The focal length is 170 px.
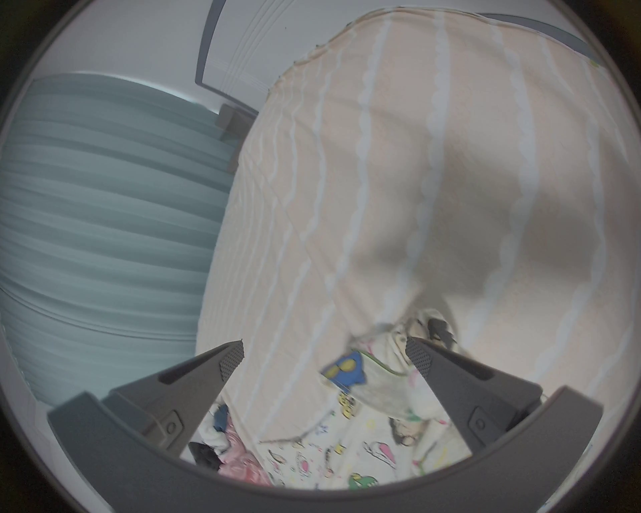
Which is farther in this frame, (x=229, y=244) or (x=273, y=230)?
(x=229, y=244)

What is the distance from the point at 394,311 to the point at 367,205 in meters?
0.113

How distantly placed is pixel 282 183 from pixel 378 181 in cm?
19.9

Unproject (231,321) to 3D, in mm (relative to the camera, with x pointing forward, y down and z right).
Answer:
(491, 203, -282)

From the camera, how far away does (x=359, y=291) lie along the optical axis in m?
0.177

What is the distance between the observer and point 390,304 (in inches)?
5.67

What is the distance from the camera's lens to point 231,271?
555mm

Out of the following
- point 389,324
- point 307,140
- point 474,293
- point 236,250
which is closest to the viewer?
point 474,293

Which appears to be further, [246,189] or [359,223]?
[246,189]

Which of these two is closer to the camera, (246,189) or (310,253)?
(310,253)

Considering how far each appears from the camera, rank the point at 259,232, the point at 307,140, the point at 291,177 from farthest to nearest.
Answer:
the point at 259,232, the point at 291,177, the point at 307,140

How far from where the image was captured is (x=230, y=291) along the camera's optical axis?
538 millimetres

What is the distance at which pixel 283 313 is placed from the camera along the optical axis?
0.953 ft

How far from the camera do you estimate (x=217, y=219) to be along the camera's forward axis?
3.658 ft

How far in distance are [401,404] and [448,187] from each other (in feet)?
0.602

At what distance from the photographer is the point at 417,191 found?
0.137 meters

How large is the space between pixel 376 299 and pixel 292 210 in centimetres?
19.9

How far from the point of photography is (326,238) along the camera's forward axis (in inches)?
8.97

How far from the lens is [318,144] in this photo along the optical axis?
21.2cm

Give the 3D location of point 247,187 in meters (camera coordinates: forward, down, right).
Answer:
(0.482, -0.211, -0.222)

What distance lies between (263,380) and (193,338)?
4.520 feet

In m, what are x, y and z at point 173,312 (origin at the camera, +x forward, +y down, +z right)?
(1.045, 0.429, -1.127)

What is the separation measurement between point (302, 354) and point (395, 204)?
236 mm
